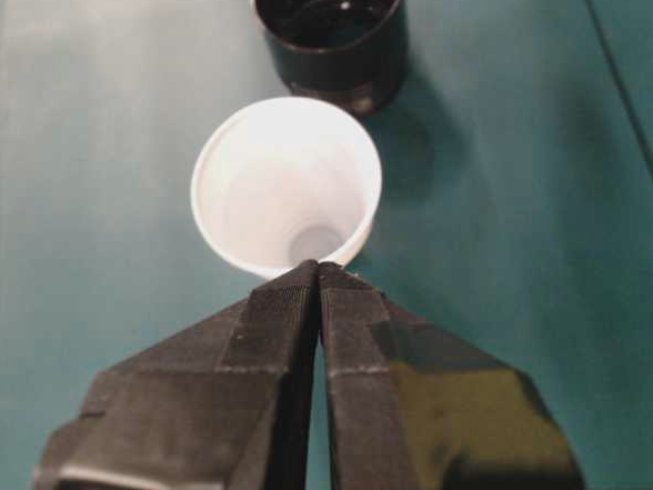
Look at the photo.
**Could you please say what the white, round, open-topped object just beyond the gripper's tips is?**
It is a cup.

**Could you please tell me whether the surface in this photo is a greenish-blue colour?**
Yes, the surface is greenish-blue.

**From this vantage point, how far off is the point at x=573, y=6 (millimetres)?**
378

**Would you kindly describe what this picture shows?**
A gripper with dark, angular fingers is in front of a white cup on a teal surface, with a shiny black round container just behind the cup.

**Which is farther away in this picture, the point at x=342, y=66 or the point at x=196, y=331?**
point at x=342, y=66

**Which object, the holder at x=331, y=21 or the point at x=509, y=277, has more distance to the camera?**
holder at x=331, y=21

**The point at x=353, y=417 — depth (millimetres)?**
64

